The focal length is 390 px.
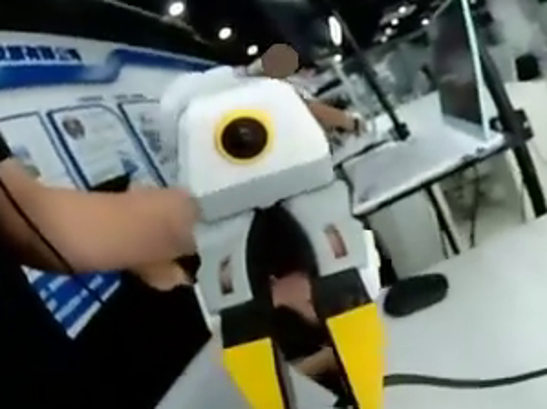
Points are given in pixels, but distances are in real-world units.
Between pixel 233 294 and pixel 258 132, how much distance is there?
2.97 inches

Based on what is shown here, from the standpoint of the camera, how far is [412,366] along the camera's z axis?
15.44 inches

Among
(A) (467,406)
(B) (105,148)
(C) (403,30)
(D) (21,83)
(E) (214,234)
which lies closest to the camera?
(E) (214,234)

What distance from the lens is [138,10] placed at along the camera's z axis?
2.763 meters

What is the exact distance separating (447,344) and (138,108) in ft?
8.703

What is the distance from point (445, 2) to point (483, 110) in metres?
0.225

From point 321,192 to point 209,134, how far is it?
6.7cm

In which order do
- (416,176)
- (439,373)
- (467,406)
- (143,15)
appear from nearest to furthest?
(467,406) < (439,373) < (416,176) < (143,15)

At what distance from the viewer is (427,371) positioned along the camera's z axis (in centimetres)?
37.0

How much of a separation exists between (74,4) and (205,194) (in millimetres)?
2730

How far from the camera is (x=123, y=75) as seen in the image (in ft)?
8.516

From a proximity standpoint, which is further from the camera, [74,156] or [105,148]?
[105,148]

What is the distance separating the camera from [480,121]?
0.519 meters

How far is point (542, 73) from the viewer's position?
401.8 centimetres

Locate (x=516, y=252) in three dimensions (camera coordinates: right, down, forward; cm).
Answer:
(34.9, 5.8, 47.7)

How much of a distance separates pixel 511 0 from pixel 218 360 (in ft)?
19.120

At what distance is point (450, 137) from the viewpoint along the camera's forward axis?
2.165ft

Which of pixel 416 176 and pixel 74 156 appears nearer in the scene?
pixel 416 176

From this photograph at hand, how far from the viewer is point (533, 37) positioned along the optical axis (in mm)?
4042

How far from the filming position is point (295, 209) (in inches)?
7.89

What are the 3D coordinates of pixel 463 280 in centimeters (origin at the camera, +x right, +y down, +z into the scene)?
(26.8, 10.1, 49.2)

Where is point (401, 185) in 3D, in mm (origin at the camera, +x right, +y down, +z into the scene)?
(193, -33, 567)

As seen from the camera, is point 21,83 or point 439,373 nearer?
point 439,373
